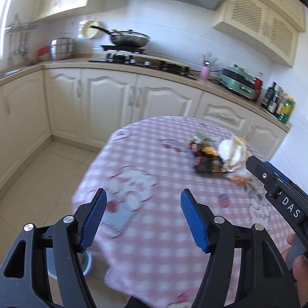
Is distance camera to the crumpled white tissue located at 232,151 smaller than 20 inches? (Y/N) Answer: Y
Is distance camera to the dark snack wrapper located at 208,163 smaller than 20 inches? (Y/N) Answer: Y
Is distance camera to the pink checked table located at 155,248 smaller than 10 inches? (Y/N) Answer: Y
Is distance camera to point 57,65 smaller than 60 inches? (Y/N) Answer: Y
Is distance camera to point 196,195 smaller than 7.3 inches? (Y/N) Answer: N
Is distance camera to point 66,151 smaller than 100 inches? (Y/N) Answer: Y
